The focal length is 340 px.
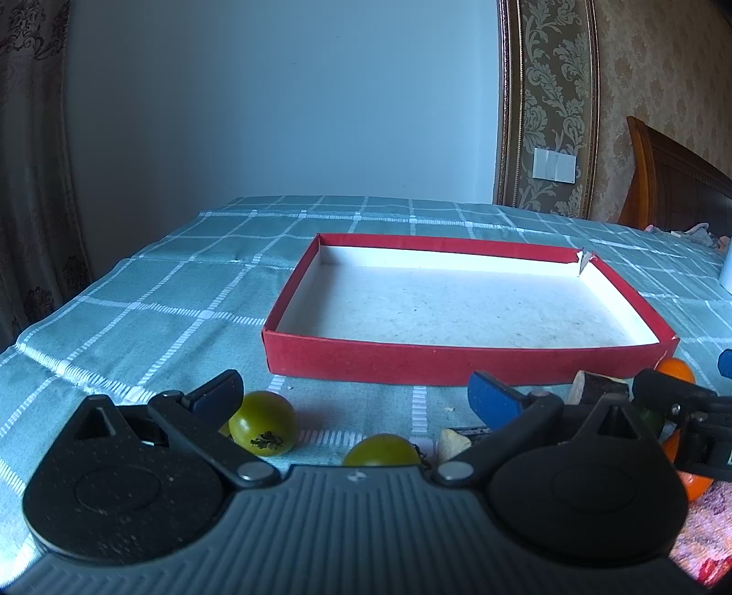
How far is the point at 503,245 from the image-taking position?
0.352m

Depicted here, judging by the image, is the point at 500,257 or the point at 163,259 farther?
the point at 163,259

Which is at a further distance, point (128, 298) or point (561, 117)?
point (561, 117)

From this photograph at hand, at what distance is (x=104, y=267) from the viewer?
0.852m

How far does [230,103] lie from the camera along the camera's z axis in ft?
2.432

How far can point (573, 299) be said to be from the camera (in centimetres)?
30.4

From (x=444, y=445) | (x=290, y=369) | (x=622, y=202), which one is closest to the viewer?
(x=444, y=445)

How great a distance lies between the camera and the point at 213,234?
0.477 meters

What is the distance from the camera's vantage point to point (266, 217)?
1.825ft

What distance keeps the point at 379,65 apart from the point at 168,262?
719 mm

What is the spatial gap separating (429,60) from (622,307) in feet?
2.614

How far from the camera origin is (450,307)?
0.947ft

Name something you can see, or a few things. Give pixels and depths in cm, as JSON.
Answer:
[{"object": "shallow red box", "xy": [461, 362], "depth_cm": 19.0}]

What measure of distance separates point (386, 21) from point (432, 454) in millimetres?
952

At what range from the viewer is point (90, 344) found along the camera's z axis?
0.225 meters

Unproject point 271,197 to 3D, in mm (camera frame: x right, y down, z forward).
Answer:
(-184, -206, 711)

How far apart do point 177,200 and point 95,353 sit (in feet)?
2.406

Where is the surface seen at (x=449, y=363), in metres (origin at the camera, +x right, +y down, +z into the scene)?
(0.054, 0.042, 0.191)
